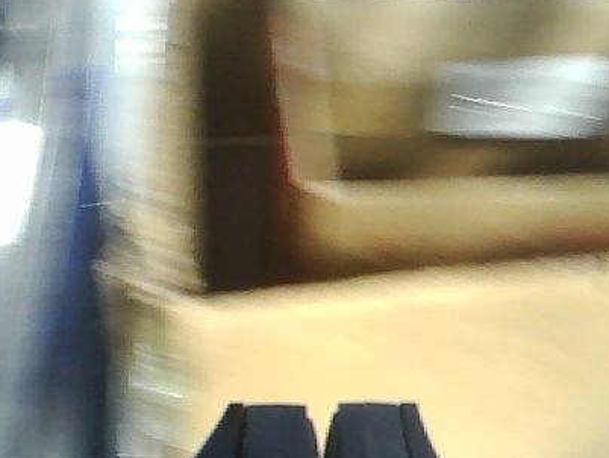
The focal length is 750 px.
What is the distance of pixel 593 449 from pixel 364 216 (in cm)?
14.4

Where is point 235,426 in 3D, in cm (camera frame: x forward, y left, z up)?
(10.3, 1.0, -2.7)

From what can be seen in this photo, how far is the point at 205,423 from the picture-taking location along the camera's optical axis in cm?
27.0

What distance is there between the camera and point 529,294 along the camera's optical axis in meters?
0.243

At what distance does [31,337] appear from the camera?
16.08 inches

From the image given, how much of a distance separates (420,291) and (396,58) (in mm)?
221

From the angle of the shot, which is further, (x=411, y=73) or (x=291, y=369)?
(x=411, y=73)

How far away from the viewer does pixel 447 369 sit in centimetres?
26.5

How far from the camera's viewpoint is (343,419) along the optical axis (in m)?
0.101

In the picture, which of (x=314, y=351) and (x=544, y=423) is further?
(x=544, y=423)

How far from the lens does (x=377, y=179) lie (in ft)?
1.545

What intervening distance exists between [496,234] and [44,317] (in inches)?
9.99

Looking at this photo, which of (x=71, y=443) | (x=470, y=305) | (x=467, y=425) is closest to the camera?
(x=470, y=305)

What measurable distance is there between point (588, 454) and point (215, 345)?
186 mm

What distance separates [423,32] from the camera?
41.3 cm

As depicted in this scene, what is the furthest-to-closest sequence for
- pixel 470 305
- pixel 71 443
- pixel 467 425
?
1. pixel 71 443
2. pixel 467 425
3. pixel 470 305

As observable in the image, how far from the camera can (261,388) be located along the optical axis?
0.259m

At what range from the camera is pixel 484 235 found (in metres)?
0.307

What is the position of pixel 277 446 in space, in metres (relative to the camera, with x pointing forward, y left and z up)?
(0.098, 0.003, -0.029)

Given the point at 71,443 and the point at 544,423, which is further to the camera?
the point at 71,443

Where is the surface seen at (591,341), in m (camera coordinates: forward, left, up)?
(0.267, -0.102, -0.040)

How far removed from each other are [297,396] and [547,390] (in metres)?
0.096

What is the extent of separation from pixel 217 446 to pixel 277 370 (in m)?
0.152
